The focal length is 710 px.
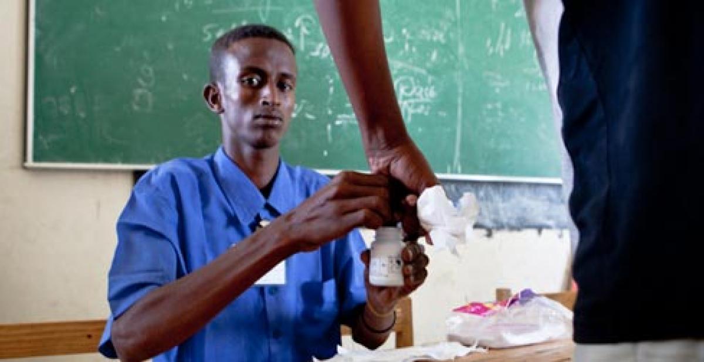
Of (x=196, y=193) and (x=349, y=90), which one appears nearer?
(x=349, y=90)

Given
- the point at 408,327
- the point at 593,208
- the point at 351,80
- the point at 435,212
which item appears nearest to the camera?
the point at 593,208

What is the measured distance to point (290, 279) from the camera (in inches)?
66.2

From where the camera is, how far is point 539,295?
195cm

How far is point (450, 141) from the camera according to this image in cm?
312

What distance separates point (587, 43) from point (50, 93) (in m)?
2.15

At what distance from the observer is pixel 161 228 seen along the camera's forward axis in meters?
1.52

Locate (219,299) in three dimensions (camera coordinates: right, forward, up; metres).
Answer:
(-0.26, 1.40, -0.23)

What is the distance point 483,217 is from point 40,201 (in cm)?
185

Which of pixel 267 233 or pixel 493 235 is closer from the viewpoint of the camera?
pixel 267 233

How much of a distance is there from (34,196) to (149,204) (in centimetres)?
93

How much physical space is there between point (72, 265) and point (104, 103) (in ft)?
1.79

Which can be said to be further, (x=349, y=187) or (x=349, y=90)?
(x=349, y=187)

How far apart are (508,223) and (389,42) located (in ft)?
3.29

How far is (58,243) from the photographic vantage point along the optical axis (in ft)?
7.58

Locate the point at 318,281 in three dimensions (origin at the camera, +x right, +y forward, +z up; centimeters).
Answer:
(-8, 174, -25)

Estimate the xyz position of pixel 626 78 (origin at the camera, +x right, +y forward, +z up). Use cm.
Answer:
(17, 44, 6)

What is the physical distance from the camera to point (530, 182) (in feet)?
10.9

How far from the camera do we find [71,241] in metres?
2.33

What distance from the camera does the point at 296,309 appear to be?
65.7 inches

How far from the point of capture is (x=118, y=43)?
2.39 m

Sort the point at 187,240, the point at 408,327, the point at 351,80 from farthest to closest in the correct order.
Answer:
the point at 408,327
the point at 187,240
the point at 351,80

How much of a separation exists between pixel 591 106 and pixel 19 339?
5.07ft
